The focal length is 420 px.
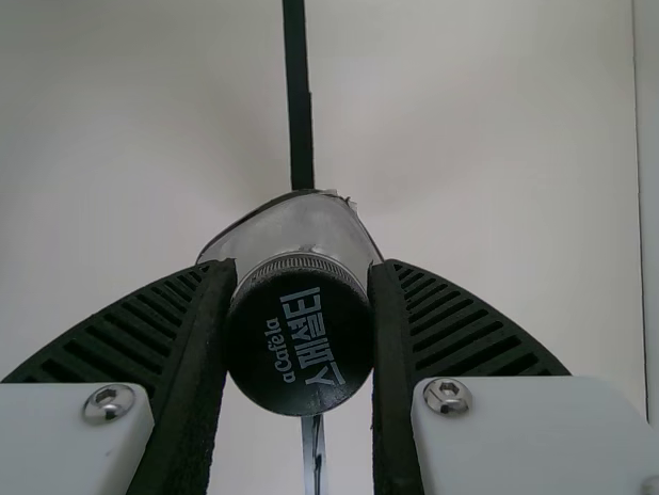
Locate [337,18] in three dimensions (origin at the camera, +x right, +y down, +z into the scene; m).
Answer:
(0.007, -0.191, 0.346)

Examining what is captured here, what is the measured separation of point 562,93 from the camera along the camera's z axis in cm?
37.0

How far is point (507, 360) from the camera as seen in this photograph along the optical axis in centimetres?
7.7

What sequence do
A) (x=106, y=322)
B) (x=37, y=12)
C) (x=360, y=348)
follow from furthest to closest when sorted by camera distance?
(x=37, y=12) > (x=360, y=348) > (x=106, y=322)

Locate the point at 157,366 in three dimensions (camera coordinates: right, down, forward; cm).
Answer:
(-3.2, 2.2, 7.9)

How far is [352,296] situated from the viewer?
0.103 meters

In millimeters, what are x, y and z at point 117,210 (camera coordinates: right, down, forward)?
(-165, -29, 326)

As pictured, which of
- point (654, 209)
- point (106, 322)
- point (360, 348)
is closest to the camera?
point (106, 322)

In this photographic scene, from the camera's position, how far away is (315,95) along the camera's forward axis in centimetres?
34.4

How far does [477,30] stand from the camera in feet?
1.183

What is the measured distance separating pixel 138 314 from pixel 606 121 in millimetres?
429

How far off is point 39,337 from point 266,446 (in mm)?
195

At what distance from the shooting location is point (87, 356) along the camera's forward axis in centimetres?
8.0

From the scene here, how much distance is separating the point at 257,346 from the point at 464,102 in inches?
12.78

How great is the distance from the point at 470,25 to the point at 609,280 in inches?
10.27

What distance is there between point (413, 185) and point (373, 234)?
0.054 meters

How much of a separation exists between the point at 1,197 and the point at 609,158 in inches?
20.10

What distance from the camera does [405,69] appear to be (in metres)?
0.353

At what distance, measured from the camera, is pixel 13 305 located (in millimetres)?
318

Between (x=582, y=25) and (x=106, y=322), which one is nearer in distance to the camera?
(x=106, y=322)

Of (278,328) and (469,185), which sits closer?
(278,328)

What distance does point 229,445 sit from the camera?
33.7cm
